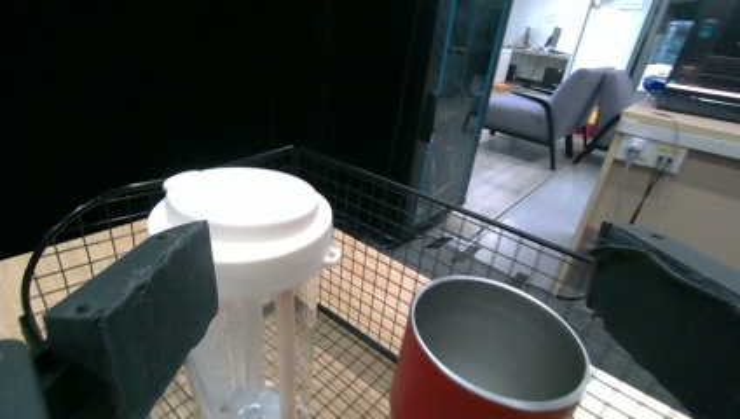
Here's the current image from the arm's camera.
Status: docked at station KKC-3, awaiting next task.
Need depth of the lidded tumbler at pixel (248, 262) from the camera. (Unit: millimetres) Roughly 150 millimeters.
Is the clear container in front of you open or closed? Closed with its lid
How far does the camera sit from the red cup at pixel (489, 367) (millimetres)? Roughly 228 millimeters.
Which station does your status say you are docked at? KKC-3
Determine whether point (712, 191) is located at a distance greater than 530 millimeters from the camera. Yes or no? Yes.
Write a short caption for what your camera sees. Drinkware in a wire basket
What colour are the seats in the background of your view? The seats in the background are grey.
